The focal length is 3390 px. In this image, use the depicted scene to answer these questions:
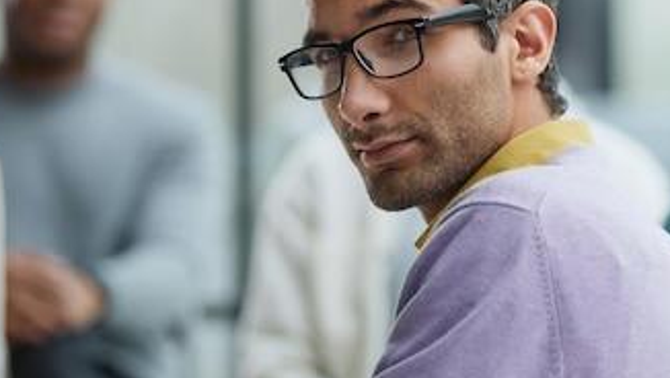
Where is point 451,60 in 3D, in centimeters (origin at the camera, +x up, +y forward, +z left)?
(9, 250, -9)

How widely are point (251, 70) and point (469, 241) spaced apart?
5533 millimetres

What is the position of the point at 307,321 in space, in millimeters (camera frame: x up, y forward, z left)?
(-195, 4986, 41)

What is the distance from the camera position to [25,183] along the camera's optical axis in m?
5.89

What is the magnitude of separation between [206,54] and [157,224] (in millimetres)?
2188

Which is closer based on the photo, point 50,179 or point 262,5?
point 50,179

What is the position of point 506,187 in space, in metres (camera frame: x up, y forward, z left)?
(0.00, 2.36, -0.12)

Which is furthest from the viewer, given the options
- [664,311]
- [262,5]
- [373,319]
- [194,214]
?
[262,5]

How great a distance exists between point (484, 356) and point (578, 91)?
228 inches

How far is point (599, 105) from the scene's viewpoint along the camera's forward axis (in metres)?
7.13

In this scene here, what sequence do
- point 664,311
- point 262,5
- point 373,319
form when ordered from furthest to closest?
point 262,5, point 373,319, point 664,311

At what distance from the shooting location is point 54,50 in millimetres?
5952

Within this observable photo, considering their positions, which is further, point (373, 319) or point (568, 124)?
point (373, 319)

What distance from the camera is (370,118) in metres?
2.52

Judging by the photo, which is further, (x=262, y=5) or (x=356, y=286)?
(x=262, y=5)

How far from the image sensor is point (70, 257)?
5834 millimetres

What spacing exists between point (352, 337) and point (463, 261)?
2.66 m

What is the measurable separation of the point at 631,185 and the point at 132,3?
3487 millimetres

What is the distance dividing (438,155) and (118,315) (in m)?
2.89

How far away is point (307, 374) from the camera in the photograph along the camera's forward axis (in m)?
4.94

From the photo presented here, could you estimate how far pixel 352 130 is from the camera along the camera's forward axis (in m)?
2.55

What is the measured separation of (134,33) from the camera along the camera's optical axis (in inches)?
315

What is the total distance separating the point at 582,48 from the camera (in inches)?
317
